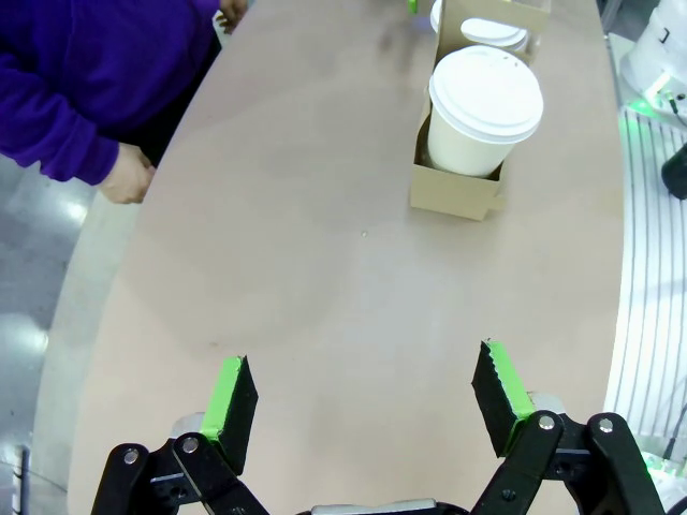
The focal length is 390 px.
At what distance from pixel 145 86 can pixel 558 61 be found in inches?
24.72

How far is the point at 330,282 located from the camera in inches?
16.30

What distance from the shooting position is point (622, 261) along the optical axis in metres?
0.373

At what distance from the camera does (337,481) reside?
353mm

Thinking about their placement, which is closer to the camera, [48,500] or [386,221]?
[386,221]

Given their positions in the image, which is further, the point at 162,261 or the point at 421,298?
the point at 162,261

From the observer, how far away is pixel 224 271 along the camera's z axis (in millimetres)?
435

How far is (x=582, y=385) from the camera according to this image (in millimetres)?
344

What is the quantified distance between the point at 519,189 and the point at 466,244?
3.80 inches

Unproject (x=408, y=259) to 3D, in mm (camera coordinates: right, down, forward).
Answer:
(69, -4, 409)

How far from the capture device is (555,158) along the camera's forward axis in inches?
16.50

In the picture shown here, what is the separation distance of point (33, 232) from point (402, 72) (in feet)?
7.099

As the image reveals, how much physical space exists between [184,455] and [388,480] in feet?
1.049

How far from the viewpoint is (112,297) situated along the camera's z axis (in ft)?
1.468

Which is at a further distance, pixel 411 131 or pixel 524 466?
pixel 411 131

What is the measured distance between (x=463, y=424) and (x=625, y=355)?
1.068 feet

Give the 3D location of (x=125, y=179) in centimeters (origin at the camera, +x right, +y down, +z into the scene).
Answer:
(-32.9, -12.6, 51.6)

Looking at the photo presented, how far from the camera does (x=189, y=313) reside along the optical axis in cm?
42.6

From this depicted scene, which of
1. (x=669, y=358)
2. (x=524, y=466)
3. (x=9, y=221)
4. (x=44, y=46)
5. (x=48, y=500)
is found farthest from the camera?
(x=9, y=221)

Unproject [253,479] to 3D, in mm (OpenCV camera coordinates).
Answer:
(-95, 230, 364)

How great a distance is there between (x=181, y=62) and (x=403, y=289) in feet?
1.624

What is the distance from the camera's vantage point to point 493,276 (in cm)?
39.1

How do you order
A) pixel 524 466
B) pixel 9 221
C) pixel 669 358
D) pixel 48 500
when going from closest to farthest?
pixel 524 466, pixel 669 358, pixel 48 500, pixel 9 221
